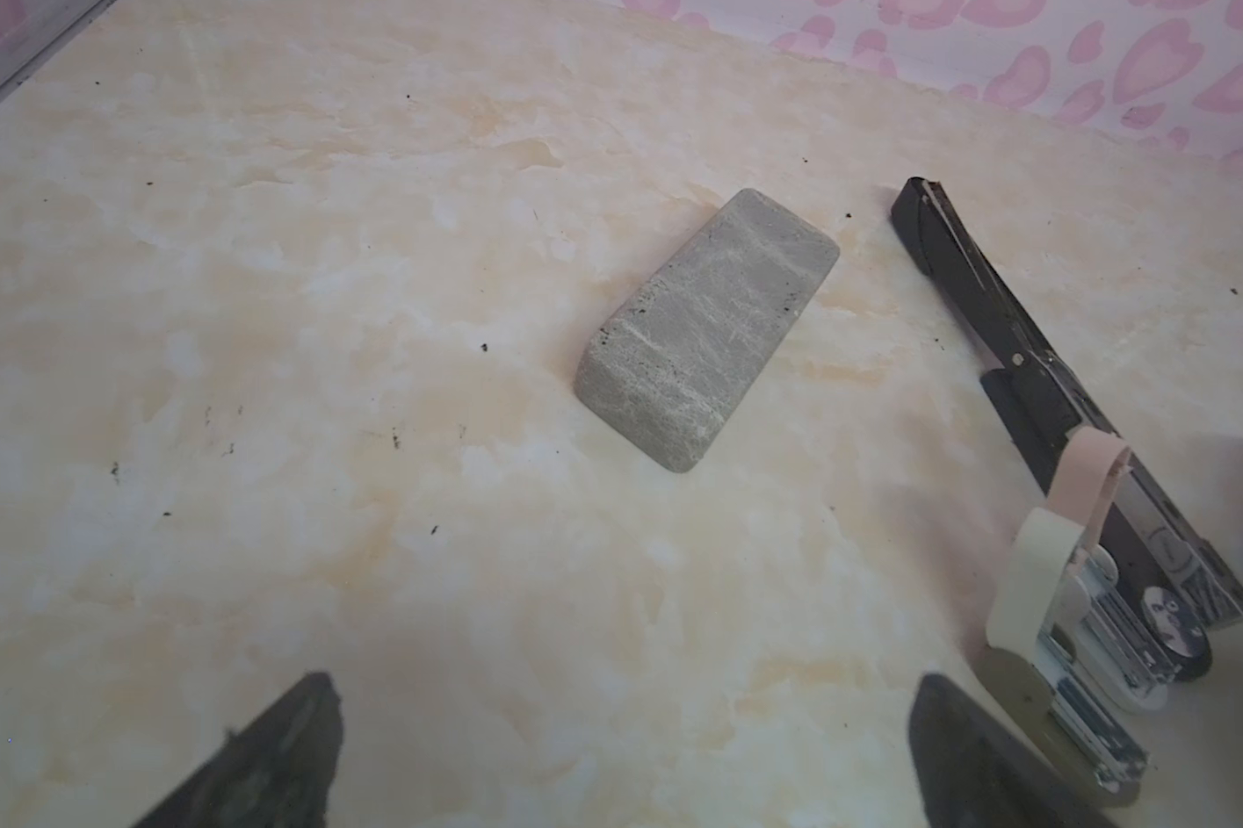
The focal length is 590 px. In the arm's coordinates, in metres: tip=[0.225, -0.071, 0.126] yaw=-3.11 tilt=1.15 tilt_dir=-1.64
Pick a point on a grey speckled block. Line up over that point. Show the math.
Grey speckled block: pixel (678, 355)
Going straight down, the gripper lands at: (525, 792)
Gap right in the picture ≈ 0.049 m
Gap up in the picture ≈ 0.144 m
Picture right, in the arm's axes = (cos(yaw), sin(yaw)) = (cos(-3.11), sin(-3.11)) = (-1.000, -0.032)
Picture up, in the arm's axes = (-sin(yaw), cos(yaw)) = (0.032, -1.000)
Move = gap right × picture right + gap up × picture up = 0.049 × (-1.000, -0.032) + 0.144 × (0.032, -1.000) = (-0.044, -0.146) m
New position = tip + move = (0.225, -0.071) + (-0.044, -0.146) = (0.181, -0.217) m
Length of the move = √((-0.044)² + (-0.146)²) = 0.152 m
Lined up to begin with (within 0.02 m)? 0.152 ≥ 0.02, so no
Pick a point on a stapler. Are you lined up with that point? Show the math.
Stapler: pixel (1181, 593)
Going straight down, the gripper lands at: (525, 792)
Gap right in the picture ≈ 0.276 m
Gap up in the picture ≈ 0.067 m
Picture right, in the arm's axes = (cos(yaw), sin(yaw)) = (cos(-3.11), sin(-3.11)) = (-1.000, -0.032)
Picture up, in the arm's axes = (-sin(yaw), cos(yaw)) = (0.032, -1.000)
Move = gap right × picture right + gap up × picture up = 0.276 × (-1.000, -0.032) + 0.067 × (0.032, -1.000) = (-0.274, -0.076) m
New position = tip + move = (0.225, -0.071) + (-0.274, -0.076) = (-0.049, -0.147) m
Length of the move = √((-0.274)² + (-0.076)²) = 0.284 m
Lined up (within 0.02 m)? 0.284 ≥ 0.02, so no
